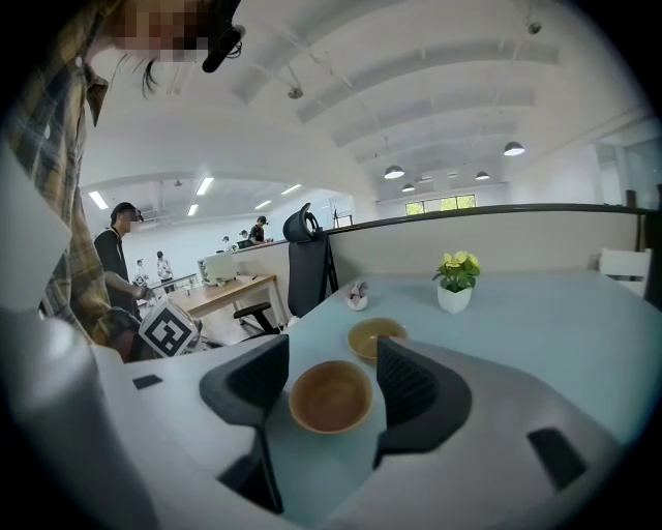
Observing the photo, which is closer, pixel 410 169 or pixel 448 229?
pixel 448 229

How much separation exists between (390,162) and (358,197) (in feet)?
5.209

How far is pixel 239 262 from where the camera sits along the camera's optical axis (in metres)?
1.564

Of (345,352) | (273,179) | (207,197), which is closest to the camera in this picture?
(345,352)

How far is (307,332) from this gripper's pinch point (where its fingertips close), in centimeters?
32.9

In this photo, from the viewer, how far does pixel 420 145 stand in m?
3.500

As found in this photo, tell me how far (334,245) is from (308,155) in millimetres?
3487

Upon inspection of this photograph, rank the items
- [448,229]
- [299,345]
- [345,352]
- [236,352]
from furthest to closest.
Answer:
[448,229], [299,345], [345,352], [236,352]

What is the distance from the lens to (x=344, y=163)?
4.347 meters

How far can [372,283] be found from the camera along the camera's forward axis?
65.5 cm

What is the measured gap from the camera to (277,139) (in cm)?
259.9

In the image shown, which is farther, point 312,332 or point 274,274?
point 274,274

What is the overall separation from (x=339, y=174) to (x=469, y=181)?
14.381 feet

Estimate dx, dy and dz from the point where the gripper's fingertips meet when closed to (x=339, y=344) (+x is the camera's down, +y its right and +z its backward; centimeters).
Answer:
(13.7, 2.5, -22.8)

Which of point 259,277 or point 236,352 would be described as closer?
point 236,352

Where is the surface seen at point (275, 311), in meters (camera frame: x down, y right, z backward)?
(0.417, -0.478, -1.246)

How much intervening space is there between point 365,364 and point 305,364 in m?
0.123

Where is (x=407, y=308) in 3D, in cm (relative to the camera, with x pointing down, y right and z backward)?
(13.6, 21.6, -41.4)

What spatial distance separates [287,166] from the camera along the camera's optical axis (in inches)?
113.44

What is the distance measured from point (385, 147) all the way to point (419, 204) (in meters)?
2.420

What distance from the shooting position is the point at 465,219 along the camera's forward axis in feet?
1.582

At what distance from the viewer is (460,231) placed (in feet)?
1.653

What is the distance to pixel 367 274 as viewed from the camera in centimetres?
77.3

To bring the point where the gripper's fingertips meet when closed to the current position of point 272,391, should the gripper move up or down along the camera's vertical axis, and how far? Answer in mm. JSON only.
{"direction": "down", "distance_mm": 18}

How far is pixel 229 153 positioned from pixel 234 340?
279.1 centimetres

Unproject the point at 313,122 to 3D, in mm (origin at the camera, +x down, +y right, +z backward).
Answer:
(-3243, -421, -2903)

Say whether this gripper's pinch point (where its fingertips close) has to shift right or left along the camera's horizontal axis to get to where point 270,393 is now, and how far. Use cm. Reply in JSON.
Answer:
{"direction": "left", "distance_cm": 2.6}
